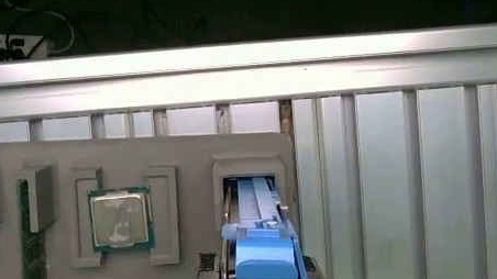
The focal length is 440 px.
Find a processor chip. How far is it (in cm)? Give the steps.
Position in the image: (119, 220)
Endpoints: (91, 222), (151, 216)
Span in pixels = √((151 - 91)² + (222 - 216)²) = 60 px
Real span ≈ 3.6 cm
Depth = focal length · real span / span in pixels = 440 · 3.6 / 60 = 26.4 cm
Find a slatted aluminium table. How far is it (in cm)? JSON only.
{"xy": [412, 165], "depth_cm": 27.9}
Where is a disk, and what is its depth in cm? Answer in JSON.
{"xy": [267, 268], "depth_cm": 12.4}
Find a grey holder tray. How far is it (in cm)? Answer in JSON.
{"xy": [180, 152], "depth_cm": 26.8}
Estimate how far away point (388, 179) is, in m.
0.279
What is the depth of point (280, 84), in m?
0.277
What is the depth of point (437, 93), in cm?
27.7
